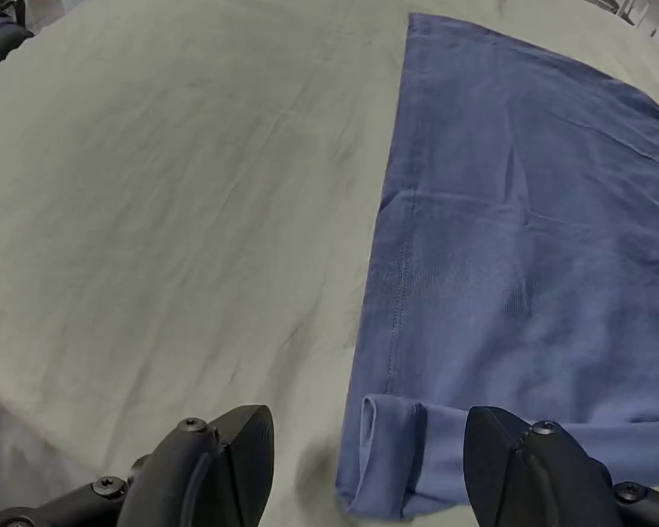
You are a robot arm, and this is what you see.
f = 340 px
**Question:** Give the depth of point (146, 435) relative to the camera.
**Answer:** 13.4 centimeters

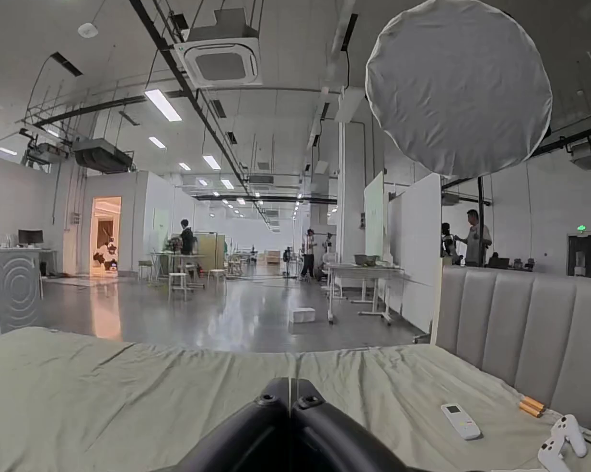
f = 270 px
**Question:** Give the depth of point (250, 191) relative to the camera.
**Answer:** 770.9 centimeters

